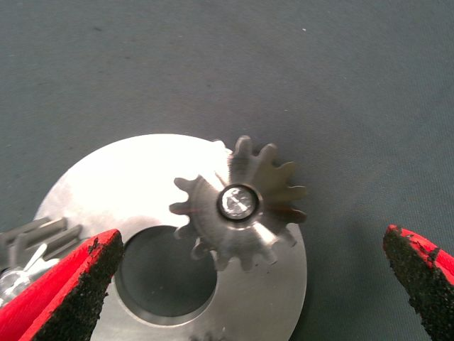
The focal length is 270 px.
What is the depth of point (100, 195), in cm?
13.0
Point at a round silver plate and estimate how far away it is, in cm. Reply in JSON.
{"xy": [120, 187], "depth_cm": 12.9}
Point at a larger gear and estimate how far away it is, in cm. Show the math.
Location: (238, 209)
Edge pixels: (215, 169), (274, 261)
Size in pixels = √((274 - 215)² + (261 - 169)²) = 109 px
True size ≈ 4.0 cm
Distance from the camera = focal length × true size / size in pixels = 270 × 4.0 / 109 = 9.9 cm
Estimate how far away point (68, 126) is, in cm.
13.4
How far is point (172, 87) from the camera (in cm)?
13.3
